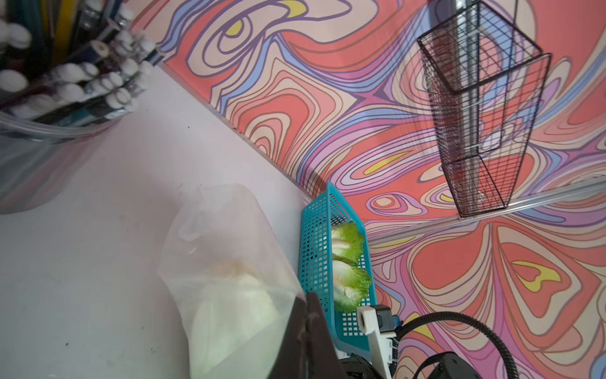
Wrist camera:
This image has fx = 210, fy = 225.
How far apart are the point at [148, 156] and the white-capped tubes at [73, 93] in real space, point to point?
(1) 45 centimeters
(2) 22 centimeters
(2) 22 centimeters

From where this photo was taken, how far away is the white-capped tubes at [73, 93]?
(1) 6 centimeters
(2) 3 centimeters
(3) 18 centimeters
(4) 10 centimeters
(4) 10 centimeters

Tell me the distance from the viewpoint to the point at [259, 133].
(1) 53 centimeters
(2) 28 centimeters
(1) 53 centimeters

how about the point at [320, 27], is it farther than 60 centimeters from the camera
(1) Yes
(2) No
(2) No

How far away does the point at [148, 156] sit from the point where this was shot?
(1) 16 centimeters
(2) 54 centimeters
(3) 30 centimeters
(3) 30 centimeters

